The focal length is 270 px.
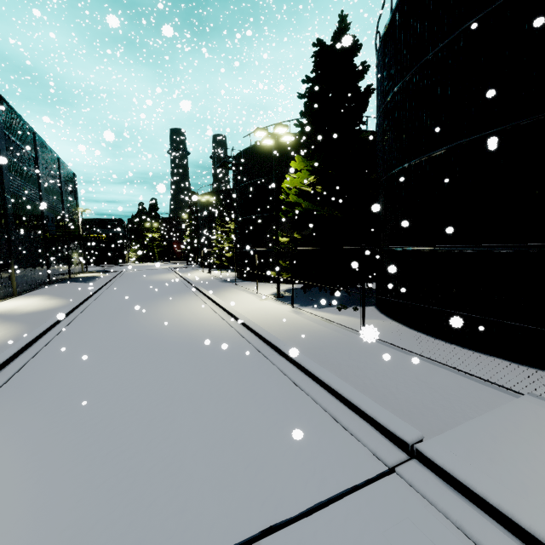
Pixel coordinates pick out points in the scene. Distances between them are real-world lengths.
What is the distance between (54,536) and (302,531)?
285cm

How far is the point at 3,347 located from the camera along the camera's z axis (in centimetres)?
1029

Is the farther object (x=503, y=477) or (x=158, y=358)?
(x=158, y=358)

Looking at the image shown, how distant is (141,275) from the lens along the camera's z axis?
1455 inches

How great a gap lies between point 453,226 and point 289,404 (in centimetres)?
712

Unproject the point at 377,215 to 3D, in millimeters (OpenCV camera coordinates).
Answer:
(5195, -2839, 13461)

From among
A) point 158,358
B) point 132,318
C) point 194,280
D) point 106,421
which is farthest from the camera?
point 194,280

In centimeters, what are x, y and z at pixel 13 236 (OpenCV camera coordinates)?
(-1974, -276, 2075)

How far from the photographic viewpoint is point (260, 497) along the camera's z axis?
3.58 metres

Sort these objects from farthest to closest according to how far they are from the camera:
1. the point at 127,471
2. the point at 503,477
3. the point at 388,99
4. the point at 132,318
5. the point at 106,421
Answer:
the point at 132,318, the point at 388,99, the point at 106,421, the point at 127,471, the point at 503,477

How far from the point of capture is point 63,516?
133 inches

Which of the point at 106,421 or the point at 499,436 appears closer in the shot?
the point at 499,436

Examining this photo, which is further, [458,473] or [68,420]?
[68,420]

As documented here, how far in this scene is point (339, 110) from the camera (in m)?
15.3

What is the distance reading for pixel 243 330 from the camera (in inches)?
416

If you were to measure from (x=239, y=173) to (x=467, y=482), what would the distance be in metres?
25.4

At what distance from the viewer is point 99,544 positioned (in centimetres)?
304

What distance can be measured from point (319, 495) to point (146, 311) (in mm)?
13622

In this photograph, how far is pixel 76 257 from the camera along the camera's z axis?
39.8 meters

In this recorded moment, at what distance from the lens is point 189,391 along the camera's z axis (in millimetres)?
6312

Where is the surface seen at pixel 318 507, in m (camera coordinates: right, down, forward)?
(0.58, 3.00, 3.47)

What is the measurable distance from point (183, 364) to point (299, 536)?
5577 millimetres

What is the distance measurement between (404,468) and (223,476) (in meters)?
2.58
